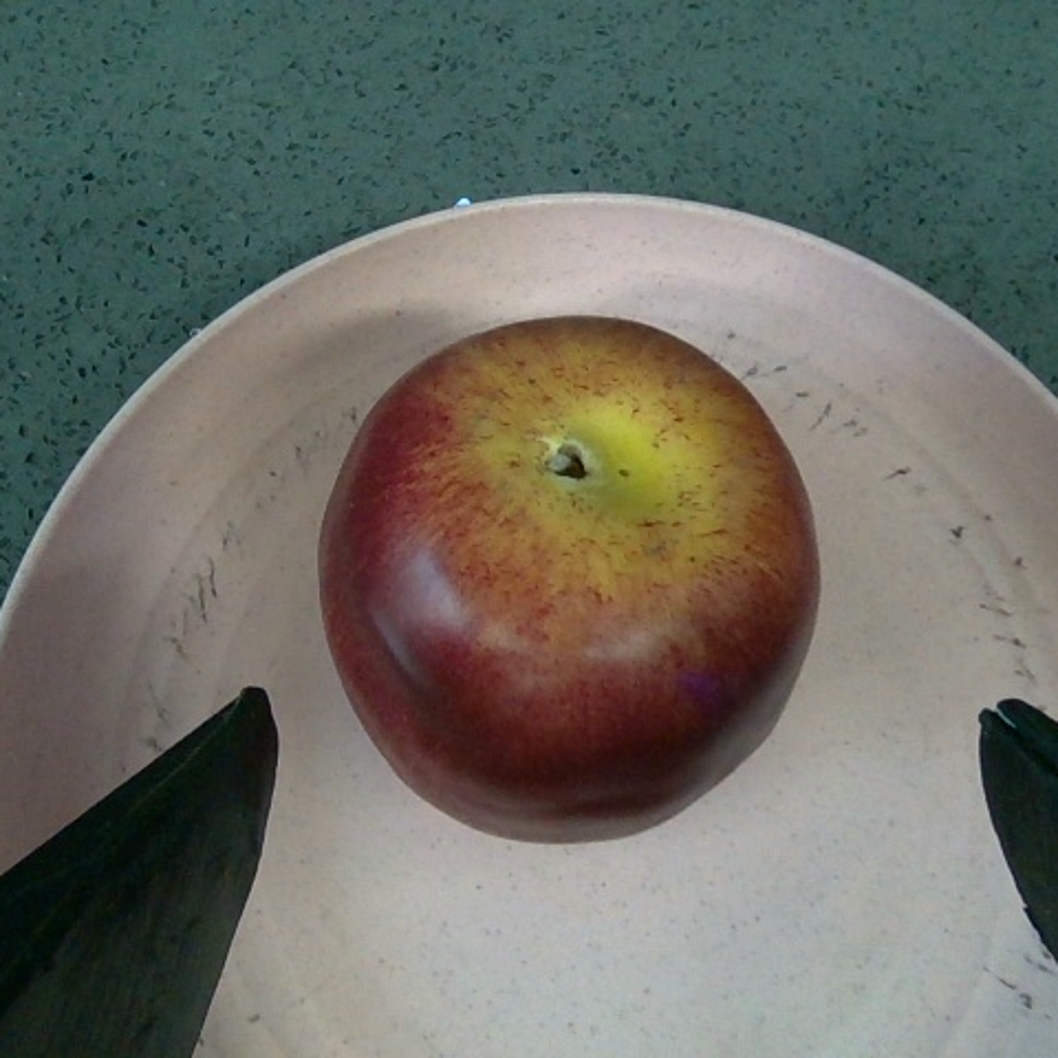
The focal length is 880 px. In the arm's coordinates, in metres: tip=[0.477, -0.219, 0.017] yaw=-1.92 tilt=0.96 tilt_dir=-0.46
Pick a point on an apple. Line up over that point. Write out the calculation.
Apple: pixel (571, 556)
Spot straight below the gripper: (606, 738)
Offset right in the image ≈ -0.006 m
Offset up in the image ≈ 0.021 m
Image right, in the arm's axes = (cos(yaw), sin(yaw)) = (cos(-1.92), sin(-1.92)) = (-0.342, -0.940)
Image up, in the arm's axes = (-sin(yaw), cos(yaw)) = (0.940, -0.342)
Move = offset right × image right + offset up × image up = -0.006 × (-0.342, -0.940) + 0.021 × (0.940, -0.342) = (0.022, -0.002) m
Goal = tip + move = (0.477, -0.219) + (0.022, -0.002) = (0.499, -0.221) m
Distance to move = √(0.022² + (-0.002)²) = 0.022 m
Lined up to begin with (within 0.02 m)? 0.022 ≥ 0.02, so no
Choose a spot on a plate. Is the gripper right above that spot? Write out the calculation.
Plate: pixel (825, 909)
Spot straight below the gripper: (606, 738)
Offset right in the image ≈ 0.058 m
Offset up in the image ≈ -0.017 m
Image right, in the arm's axes = (cos(yaw), sin(yaw)) = (cos(-1.92), sin(-1.92)) = (-0.342, -0.940)
Image up, in the arm's axes = (-sin(yaw), cos(yaw)) = (0.940, -0.342)
Move = offset right × image right + offset up × image up = 0.058 × (-0.342, -0.940) + (-0.017) × (0.940, -0.342) = (-0.036, -0.049) m
Goal = tip + move = (0.477, -0.219) + (-0.036, -0.049) = (0.441, -0.268) m
Distance to move = √((-0.036)² + (-0.049)²) = 0.061 m
Lined up (within 0.02 m)? 0.061 ≥ 0.02, so no
